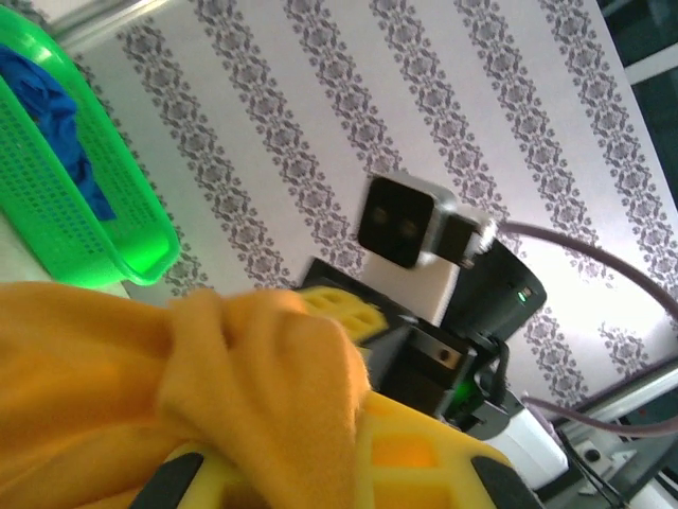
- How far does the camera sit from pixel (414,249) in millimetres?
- approximately 209 millimeters
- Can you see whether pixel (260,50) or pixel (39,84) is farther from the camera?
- pixel (260,50)
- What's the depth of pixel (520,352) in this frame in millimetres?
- approximately 795 millimeters
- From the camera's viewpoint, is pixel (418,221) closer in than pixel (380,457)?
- no
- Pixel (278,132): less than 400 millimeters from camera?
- no
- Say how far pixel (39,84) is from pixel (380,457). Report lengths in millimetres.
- approximately 600 millimeters
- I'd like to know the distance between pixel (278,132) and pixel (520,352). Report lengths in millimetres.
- approximately 609 millimeters
